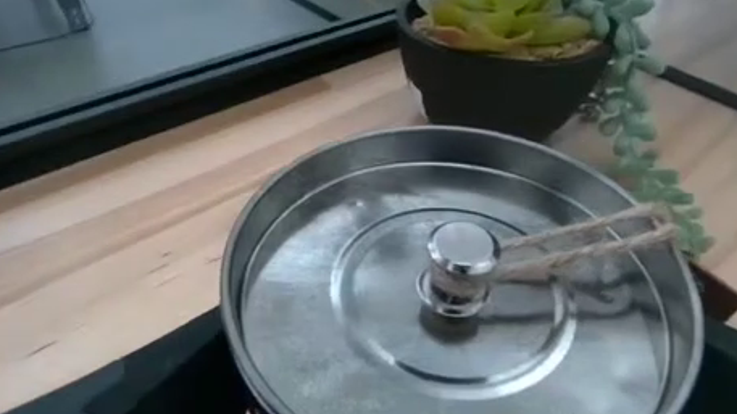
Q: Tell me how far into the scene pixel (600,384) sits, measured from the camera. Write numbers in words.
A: three inches
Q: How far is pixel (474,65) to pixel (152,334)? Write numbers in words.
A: six inches
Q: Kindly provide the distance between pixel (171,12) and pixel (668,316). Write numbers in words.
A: one hundred nine inches
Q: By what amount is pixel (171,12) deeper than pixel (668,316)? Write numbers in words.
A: ninety-five inches
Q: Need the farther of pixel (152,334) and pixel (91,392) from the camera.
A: pixel (152,334)
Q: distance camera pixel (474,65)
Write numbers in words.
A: eight inches
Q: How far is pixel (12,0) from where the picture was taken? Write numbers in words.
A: ninety-four inches
